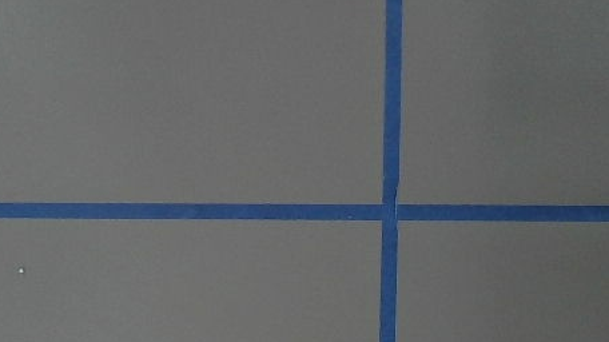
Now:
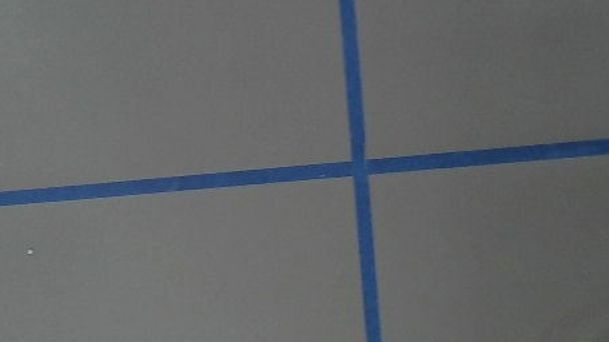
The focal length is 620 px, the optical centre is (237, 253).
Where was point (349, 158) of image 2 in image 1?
[379, 201]
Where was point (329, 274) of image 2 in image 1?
[347, 321]
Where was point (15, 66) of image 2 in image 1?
[25, 66]
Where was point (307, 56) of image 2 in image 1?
[345, 91]
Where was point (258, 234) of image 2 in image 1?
[276, 272]
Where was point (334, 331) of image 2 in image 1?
out of view
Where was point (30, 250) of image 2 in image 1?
[22, 269]
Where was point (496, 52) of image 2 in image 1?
[539, 107]
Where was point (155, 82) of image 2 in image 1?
[180, 100]
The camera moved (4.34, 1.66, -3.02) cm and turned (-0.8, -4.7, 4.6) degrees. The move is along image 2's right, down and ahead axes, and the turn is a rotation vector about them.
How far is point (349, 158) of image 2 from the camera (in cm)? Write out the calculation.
Same point in image 1: (379, 201)
Lens distortion: small
Corrected for the turn = (379, 201) rotated by (0.8, 4.7, -4.6) degrees = (429, 177)
Disparity in x = 429 − 349 = 80 px
Pixels from centre = 429 − 237 = 192 px
Depth = (focal length × move right − pixels from centre × move ahead) / disparity = (620 × 4.34 − 192 × (-3.02)) / 80 = (2690.8 − (-579.84)) / 80 = 3270.64 / 80 = 40.9 cm
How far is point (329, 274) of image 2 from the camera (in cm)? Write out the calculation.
Same point in image 1: (347, 321)
Lens distortion: small
Corrected for the turn = (347, 321) rotated by (0.8, 4.7, -4.6) degrees = (405, 302)
Disparity in x = 405 − 329 = 76 px
Pixels from centre = 405 − 237 = 168 px
Depth = (focal length × move right − pixels from centre × move ahead) / disparity = (620 × 4.34 − 168 × (-3.02)) / 76 = (2690.8 − (-507.36)) / 76 = 3198.16 / 76 = 42.1 cm
